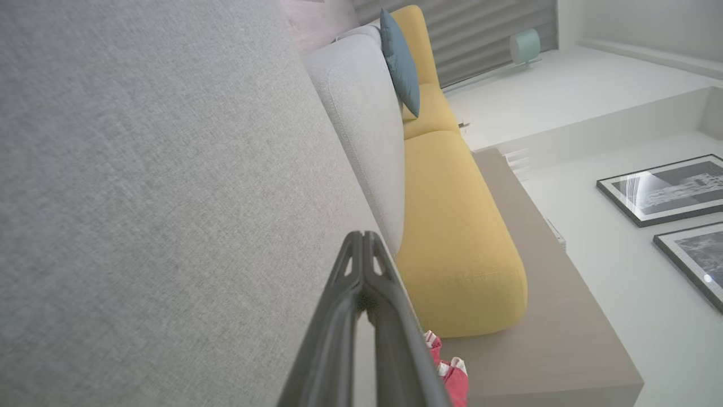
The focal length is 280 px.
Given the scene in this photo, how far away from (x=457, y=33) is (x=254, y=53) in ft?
12.10

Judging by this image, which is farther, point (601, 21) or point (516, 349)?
point (601, 21)

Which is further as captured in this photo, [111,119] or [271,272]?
[271,272]

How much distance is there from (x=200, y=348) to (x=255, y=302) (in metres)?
0.04

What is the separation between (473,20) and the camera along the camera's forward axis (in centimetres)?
303.8

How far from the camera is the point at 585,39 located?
2.90 metres

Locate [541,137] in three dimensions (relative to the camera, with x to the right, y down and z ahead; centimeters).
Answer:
(119.0, -52.3, 179.6)

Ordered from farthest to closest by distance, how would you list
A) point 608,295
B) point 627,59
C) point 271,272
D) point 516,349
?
point 627,59, point 608,295, point 516,349, point 271,272

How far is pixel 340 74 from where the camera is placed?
630 millimetres

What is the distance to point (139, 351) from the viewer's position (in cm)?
11.8

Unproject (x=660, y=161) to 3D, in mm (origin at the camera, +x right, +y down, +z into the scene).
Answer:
(1784, -328, 1562)

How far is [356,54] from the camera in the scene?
0.85 metres

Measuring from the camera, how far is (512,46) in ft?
9.14

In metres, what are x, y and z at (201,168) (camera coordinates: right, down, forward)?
(-0.096, -0.028, 0.164)

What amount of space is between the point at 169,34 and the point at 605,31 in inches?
154.29

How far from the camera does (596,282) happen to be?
118.7cm

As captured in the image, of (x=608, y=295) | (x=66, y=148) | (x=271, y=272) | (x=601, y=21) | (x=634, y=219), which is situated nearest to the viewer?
(x=66, y=148)

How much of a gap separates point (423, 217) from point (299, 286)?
0.83 m

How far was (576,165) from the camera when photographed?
5.961 feet

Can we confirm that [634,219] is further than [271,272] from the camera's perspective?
Yes

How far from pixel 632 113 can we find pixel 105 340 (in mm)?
2474

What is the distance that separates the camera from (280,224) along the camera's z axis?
0.22m

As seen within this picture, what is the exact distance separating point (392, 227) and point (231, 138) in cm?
61.0
